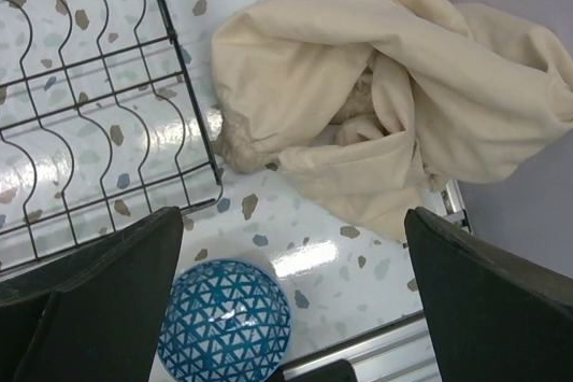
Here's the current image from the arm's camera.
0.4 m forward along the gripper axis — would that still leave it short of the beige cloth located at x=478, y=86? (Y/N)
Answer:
N
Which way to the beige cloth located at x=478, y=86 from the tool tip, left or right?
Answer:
For the beige cloth located at x=478, y=86, it's right.
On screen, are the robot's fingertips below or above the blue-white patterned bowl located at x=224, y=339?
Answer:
The robot's fingertips appear above the blue-white patterned bowl located at x=224, y=339 in the image.
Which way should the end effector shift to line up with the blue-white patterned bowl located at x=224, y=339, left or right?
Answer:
Pretty sure it's left.
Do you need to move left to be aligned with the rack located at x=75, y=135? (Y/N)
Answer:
Y
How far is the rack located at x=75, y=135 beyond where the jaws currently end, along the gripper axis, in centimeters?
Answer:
Looks like 19.8 cm.
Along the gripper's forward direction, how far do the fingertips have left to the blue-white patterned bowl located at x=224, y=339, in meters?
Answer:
The blue-white patterned bowl located at x=224, y=339: 0.031 m.
